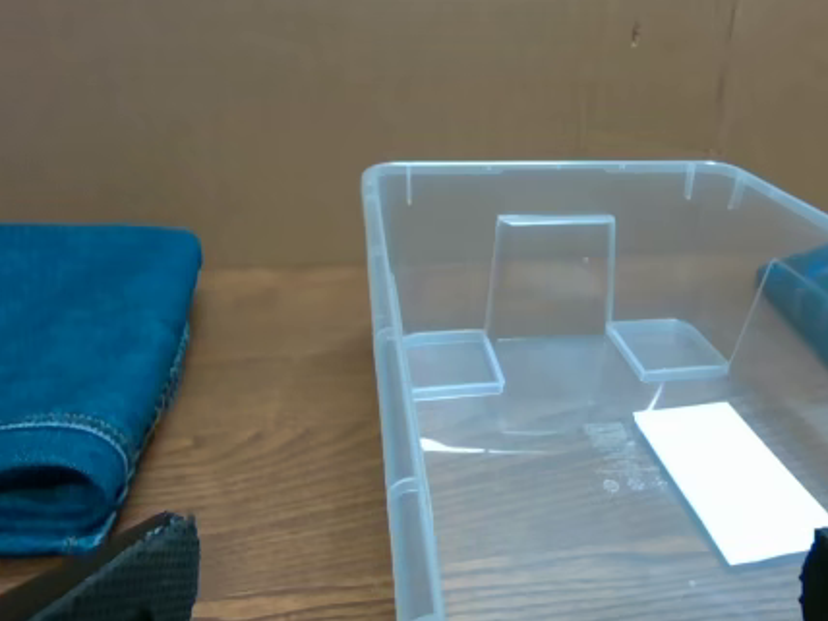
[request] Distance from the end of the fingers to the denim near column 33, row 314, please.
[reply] ~0.408 metres.
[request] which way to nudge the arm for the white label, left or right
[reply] Right.
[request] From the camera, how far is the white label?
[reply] ~0.340 metres.
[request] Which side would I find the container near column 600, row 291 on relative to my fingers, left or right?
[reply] Right.
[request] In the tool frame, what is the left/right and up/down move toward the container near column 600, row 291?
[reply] 0.078 metres right, then 0.116 metres down.
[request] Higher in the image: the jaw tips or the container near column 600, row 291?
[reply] The container near column 600, row 291.
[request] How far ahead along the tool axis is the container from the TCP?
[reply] ~0.379 metres.
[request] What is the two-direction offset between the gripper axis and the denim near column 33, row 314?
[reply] 0.287 metres left, then 0.089 metres down.
